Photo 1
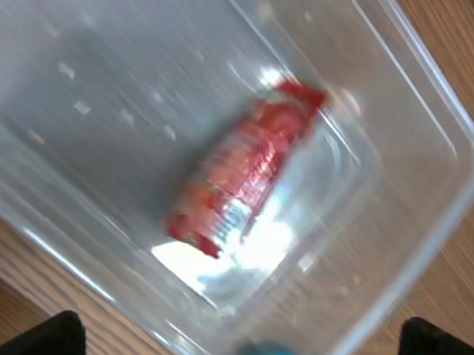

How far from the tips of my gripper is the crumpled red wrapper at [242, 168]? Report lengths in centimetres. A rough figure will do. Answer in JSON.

{"estimate_cm": 13}

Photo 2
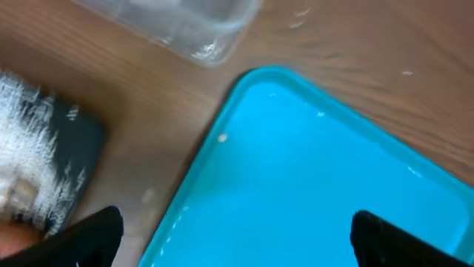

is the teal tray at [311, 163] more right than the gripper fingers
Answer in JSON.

{"estimate": true}

